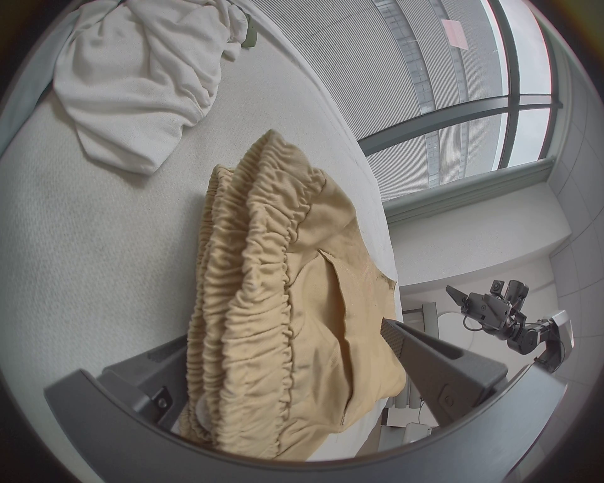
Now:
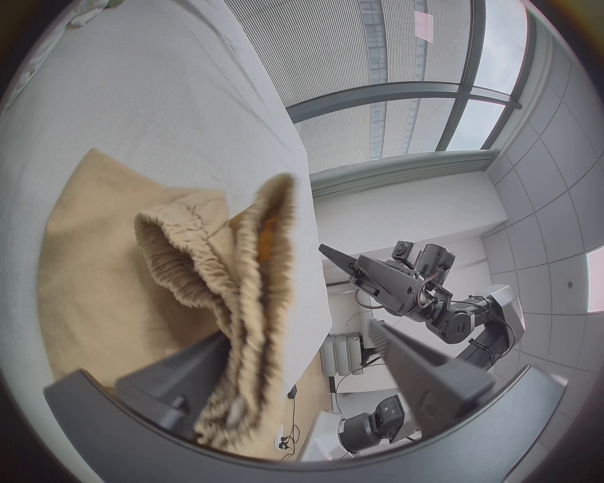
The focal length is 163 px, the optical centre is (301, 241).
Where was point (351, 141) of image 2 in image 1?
[411, 172]
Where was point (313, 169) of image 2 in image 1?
[376, 201]
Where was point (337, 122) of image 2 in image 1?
[398, 156]
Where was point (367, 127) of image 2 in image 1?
[425, 156]
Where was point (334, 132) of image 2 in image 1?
[395, 165]
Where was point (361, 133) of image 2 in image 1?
[420, 163]
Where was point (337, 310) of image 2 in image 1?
hidden
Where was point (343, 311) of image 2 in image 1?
hidden
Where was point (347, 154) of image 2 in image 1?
[408, 184]
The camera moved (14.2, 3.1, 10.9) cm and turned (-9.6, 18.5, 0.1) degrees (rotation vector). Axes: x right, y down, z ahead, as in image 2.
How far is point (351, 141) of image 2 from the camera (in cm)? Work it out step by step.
In image 1: (411, 172)
Lens distortion: too large to triangulate
Depth by eye ≈ 134.8 cm
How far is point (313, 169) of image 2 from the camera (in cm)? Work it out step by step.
In image 1: (376, 201)
Lens distortion: small
Without the rotation = (376, 201) rotated by (9.6, -18.5, -0.1) degrees = (321, 175)
Disparity in x = 321 - 313 = 8 px, too small to triangulate
Depth by eye ≈ 165.4 cm
